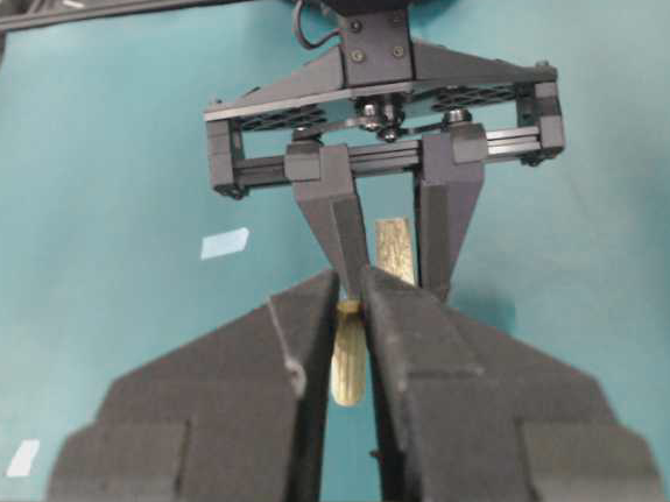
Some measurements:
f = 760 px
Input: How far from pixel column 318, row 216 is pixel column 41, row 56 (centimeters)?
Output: 36.5 cm.
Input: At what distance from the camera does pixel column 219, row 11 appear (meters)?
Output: 0.568 m.
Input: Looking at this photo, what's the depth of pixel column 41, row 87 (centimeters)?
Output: 55.2 cm.
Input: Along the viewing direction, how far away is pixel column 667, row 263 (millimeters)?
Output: 366 mm.
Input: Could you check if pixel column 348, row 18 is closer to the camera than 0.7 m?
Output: Yes.
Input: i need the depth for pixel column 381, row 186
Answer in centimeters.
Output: 44.6 cm.
